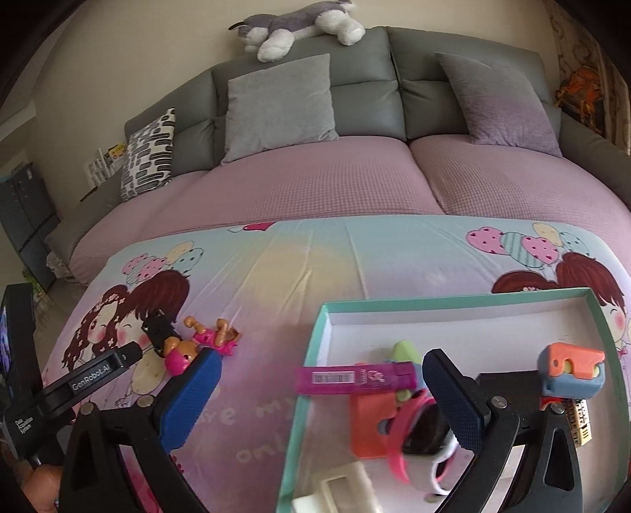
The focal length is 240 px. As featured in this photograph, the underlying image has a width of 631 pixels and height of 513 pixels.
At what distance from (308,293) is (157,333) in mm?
178

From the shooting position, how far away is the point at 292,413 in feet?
0.553

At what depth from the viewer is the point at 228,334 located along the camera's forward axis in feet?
0.712

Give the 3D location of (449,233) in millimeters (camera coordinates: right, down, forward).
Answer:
(164, -57, 272)

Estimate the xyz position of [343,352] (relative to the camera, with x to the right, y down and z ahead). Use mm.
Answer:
(20, 61, 194)

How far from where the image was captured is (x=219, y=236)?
375mm

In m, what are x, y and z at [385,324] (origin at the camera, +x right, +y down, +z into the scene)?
(0.057, 0.040, 0.201)

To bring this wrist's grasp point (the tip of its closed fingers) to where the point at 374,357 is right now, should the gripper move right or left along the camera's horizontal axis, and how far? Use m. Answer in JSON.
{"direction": "right", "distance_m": 0.043}

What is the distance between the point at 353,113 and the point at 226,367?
2.744ft

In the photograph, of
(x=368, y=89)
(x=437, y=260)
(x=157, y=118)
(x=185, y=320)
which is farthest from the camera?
(x=157, y=118)

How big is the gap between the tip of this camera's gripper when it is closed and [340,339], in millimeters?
77

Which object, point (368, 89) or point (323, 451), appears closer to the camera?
point (323, 451)

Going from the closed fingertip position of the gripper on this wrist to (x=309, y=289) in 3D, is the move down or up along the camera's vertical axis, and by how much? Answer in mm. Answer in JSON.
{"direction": "up", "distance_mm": 26}

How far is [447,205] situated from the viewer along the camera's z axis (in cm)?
38.3

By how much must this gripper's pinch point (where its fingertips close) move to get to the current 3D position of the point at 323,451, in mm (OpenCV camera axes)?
(2, 85, 11)

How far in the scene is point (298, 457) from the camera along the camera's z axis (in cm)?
12.7

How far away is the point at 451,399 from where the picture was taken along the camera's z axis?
0.075m

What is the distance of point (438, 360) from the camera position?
9.0cm

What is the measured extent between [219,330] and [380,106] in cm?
85.5

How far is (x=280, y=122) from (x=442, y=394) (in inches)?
31.46

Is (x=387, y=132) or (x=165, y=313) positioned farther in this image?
(x=387, y=132)

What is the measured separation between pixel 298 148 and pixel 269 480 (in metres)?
0.737

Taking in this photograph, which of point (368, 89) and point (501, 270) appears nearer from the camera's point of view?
point (501, 270)

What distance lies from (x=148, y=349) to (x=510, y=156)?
2.797 feet

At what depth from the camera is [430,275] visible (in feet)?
0.752

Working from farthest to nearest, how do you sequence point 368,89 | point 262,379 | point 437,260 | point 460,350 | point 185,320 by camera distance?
point 368,89 → point 437,260 → point 185,320 → point 262,379 → point 460,350

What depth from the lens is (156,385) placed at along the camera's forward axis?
20.2 centimetres
